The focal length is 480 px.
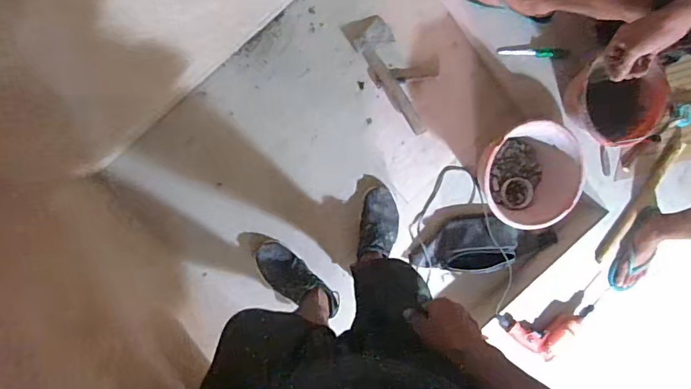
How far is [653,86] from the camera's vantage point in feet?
3.882

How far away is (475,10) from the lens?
126.7 cm

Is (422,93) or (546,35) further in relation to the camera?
(422,93)

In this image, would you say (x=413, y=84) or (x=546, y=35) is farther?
(x=413, y=84)

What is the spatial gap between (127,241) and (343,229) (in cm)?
53.7

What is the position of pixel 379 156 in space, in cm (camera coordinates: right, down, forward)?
(10.1, -10.6, 137.6)

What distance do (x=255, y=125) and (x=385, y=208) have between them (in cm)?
41.6

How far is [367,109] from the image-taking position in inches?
53.41

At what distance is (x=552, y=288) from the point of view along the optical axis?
4.321 ft

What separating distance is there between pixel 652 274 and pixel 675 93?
506 millimetres

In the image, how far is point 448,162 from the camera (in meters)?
1.402

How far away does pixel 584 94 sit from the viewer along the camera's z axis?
3.816 feet

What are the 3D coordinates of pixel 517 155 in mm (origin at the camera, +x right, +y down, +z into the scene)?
(499, -112, 1347)

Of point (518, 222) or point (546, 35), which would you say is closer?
point (546, 35)

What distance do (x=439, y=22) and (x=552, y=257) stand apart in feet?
2.399

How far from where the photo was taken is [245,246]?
1333 millimetres

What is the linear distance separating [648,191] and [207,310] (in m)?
1.300

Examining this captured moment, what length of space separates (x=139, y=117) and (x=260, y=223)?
0.375 m

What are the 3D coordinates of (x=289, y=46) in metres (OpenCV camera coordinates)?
(-0.138, -0.385, 1.334)

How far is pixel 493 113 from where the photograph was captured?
1.350 metres

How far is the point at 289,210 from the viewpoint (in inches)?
52.78
